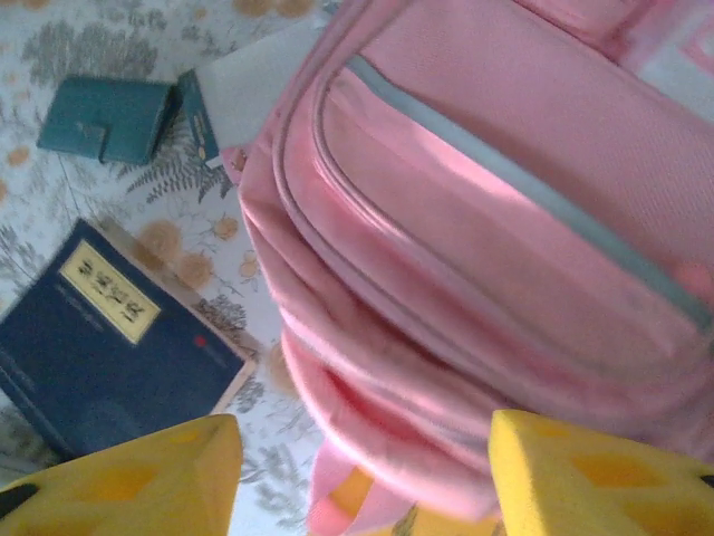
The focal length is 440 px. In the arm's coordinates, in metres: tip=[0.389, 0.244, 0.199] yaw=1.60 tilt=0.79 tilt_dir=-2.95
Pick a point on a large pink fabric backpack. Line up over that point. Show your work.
Large pink fabric backpack: at (476, 200)
Spot straight below the gripper: (402, 427)
Offset right in the image ≈ 0.040 m
Offset up in the image ≈ 0.098 m
Image right, in the arm's axes = (cos(yaw), sin(yaw)) = (cos(1.60), sin(1.60)) = (-0.029, 1.000)
Image up, in the arm's axes = (-sin(yaw), cos(yaw)) = (-1.000, -0.029)
Move = offset right · image right + offset up · image up = 0.040 · (-0.029, 1.000) + 0.098 · (-1.000, -0.029) = (-0.099, 0.037) m
Goal = tip + move = (0.389, 0.244) + (-0.099, 0.037) = (0.290, 0.281) m
Length of the move = √((-0.099)² + 0.037²) = 0.106 m
Lined up before the move (within 0.02 m)? 0.106 ≥ 0.02, so no
